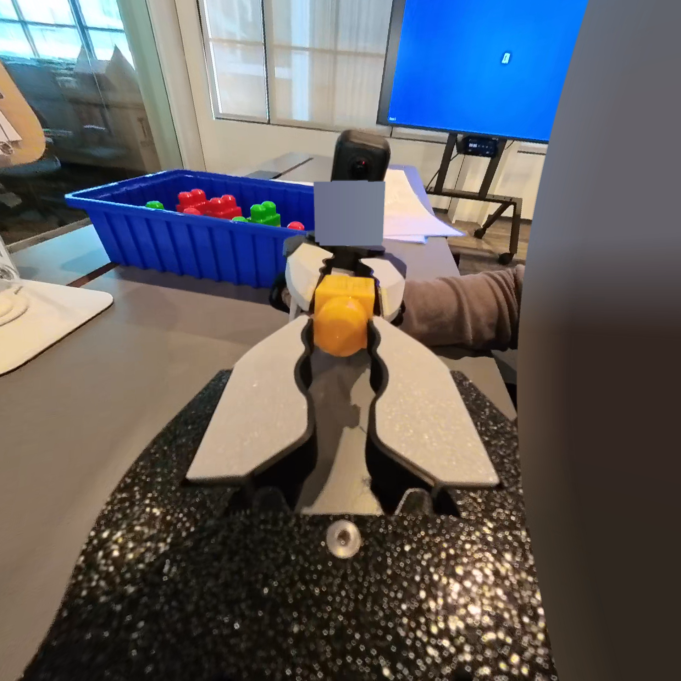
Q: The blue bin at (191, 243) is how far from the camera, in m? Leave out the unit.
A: 0.416
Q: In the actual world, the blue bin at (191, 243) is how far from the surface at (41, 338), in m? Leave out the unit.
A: 0.205
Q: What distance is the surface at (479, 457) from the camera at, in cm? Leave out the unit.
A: 6.8
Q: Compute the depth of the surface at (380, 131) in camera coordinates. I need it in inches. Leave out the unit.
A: 136.1
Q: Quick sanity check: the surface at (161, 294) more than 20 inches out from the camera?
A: No.
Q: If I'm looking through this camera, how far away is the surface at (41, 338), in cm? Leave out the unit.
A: 31.8
